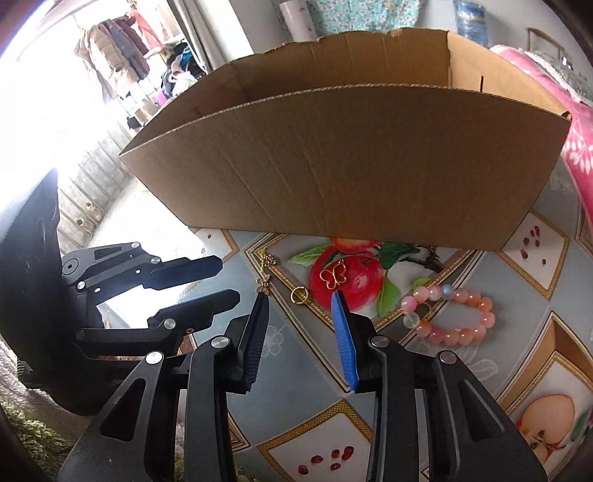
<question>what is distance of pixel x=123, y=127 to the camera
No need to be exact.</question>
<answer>Approximately 61 inches</answer>
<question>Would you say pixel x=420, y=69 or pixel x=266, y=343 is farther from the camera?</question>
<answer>Pixel x=420, y=69</answer>
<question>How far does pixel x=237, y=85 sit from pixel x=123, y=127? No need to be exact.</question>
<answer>Approximately 93 inches</answer>
